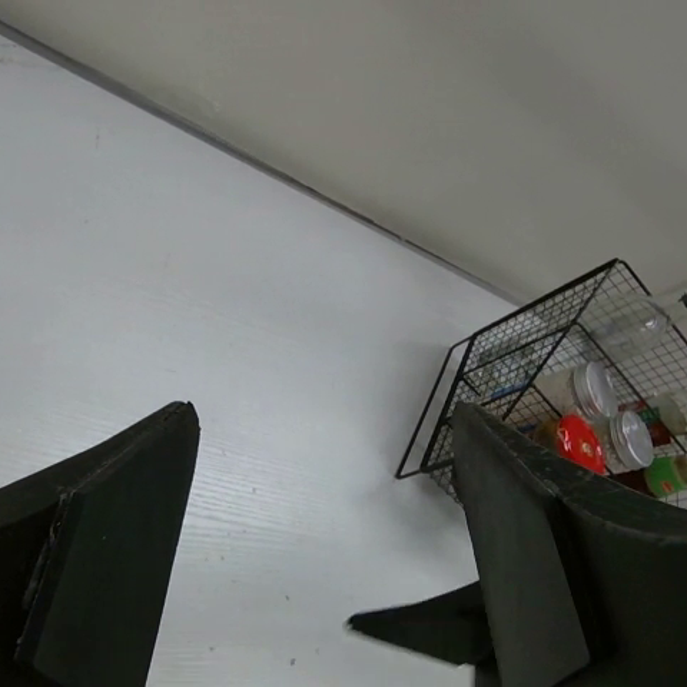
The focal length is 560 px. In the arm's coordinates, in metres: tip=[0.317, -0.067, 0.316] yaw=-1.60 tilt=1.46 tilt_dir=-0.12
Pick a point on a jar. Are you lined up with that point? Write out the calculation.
Jar: pixel (578, 390)
Spot straight below the gripper: (51, 573)
Error right in the picture ≈ 0.373 m
Error up in the picture ≈ 0.171 m
Picture right, in the arm's axes = (cos(yaw), sin(yaw)) = (cos(-1.60), sin(-1.60)) = (-0.029, -1.000)
Picture up, in the arm's axes = (-sin(yaw), cos(yaw)) = (1.000, -0.029)
Move = error right × picture right + error up × picture up = 0.373 × (-0.029, -1.000) + 0.171 × (1.000, -0.029) = (0.160, -0.378) m
New position = tip + move = (0.317, -0.067) + (0.160, -0.378) = (0.477, -0.445) m
Distance to move = √(0.160² + (-0.378)²) = 0.410 m
Lined up (within 0.02 m)? 0.410 ≥ 0.02, so no
